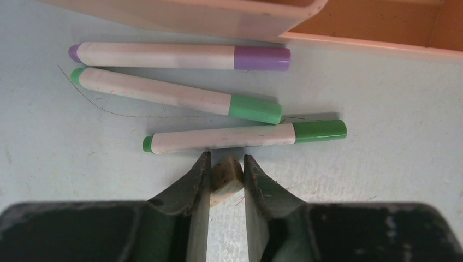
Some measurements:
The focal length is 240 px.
> how long is the thing, the marker at pixel (129,54)
approximately 4.7 inches
> Camera distance of the marker at pixel (129,54)?
approximately 5.0 inches
